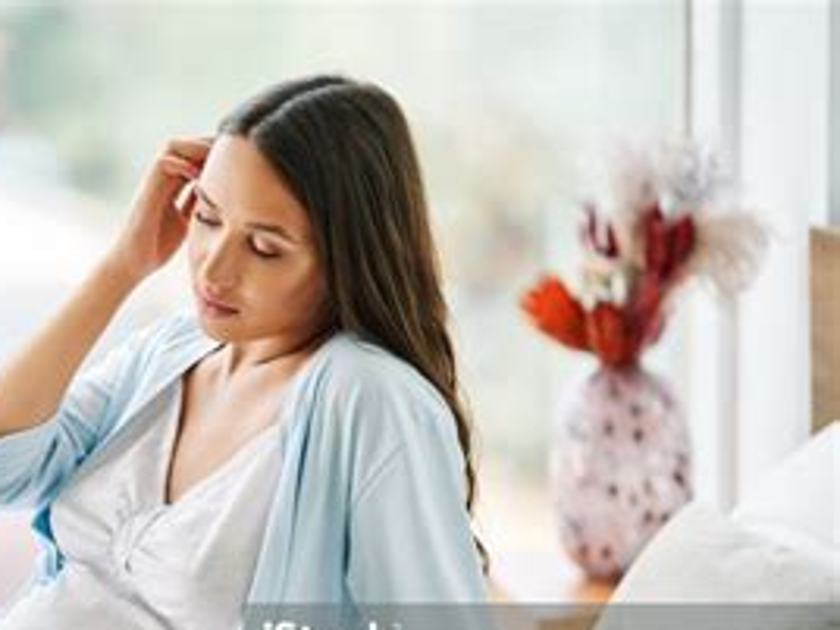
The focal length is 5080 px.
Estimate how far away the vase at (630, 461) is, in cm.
617.6
